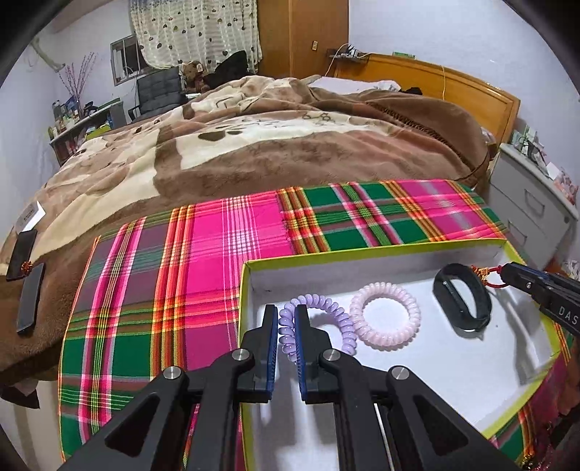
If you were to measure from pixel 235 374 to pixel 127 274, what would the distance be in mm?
178

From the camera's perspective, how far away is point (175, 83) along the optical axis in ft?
4.767

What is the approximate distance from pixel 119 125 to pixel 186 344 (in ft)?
7.395

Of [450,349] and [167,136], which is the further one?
[167,136]

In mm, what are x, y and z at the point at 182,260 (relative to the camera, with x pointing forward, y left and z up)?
(188, 96, -6)

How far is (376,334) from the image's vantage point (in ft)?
0.434

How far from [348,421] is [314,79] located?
1944 mm

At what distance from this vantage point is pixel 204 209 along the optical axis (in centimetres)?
23.7

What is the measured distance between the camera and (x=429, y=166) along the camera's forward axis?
1.498 feet

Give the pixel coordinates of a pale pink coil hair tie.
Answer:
(385, 315)

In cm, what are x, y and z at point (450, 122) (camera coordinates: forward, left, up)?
(51.8, -57.0, 45.8)

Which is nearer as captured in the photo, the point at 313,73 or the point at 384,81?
the point at 384,81

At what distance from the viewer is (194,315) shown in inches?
5.97

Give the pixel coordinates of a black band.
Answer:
[462, 299]

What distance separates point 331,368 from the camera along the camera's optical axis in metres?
0.071

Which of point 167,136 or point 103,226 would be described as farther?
point 167,136

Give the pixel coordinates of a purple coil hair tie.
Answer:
(319, 319)

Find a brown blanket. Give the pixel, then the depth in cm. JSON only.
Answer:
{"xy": [272, 145], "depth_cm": 48.1}

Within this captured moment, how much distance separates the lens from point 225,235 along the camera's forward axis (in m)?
0.208

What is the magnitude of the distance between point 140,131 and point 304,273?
111.9cm

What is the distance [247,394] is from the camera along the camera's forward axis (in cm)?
6.3
